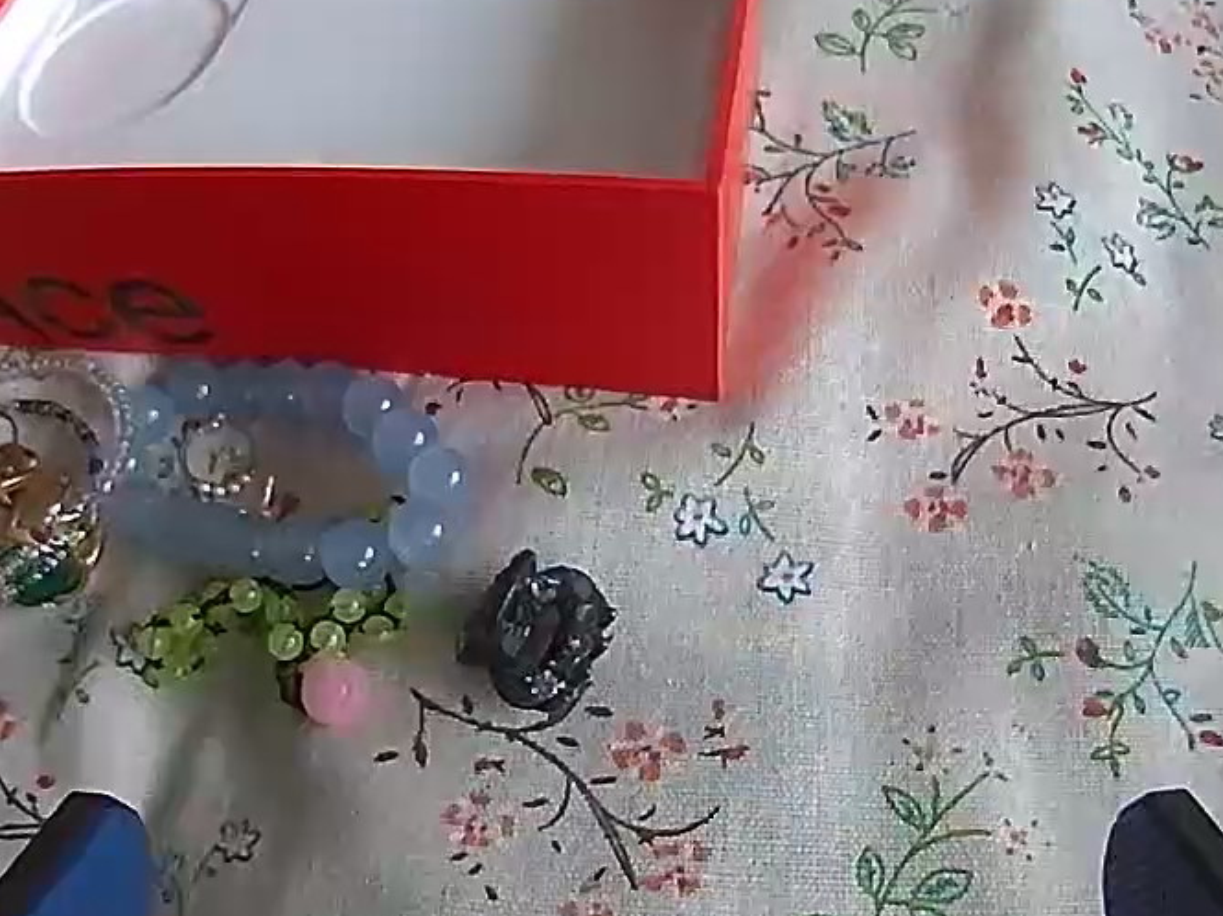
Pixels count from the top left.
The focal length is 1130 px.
Input: From this photo, how wide is the small black clip at 537,628? Answer in a sentence.
Output: It measures about 2.0 centimetres.
Input: The red box at 515,37 and the small black clip at 537,628: which is further from the camera? Answer in a sentence.
Output: The red box lies farther out.
Input: how far between the pink bead at 331,694 and the small black clip at 537,628
Tell me briefly.
Output: Straight line: 3.6 centimetres.
Input: Report the depth value at the pink bead at 331,694. Tell me briefly.
Output: Around 17.8 centimetres.
